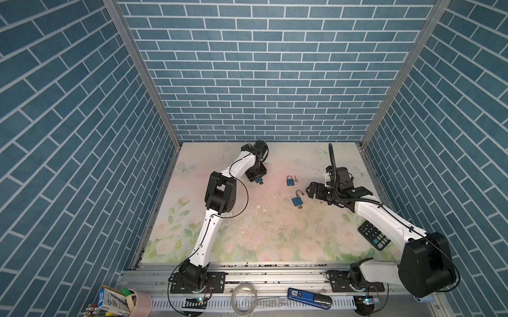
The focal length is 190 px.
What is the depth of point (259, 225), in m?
0.903
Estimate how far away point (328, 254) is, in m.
0.827
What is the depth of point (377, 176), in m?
1.144
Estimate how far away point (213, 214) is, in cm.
66.4
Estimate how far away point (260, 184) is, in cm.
104.1
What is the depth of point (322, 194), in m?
0.782
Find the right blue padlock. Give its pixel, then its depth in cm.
(297, 201), 97.3 cm
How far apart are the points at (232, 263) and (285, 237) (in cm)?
24.6
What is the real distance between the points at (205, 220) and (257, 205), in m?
0.344
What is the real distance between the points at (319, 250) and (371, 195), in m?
0.376
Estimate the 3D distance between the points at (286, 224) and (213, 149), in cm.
63.9
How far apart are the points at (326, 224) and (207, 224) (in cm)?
54.9
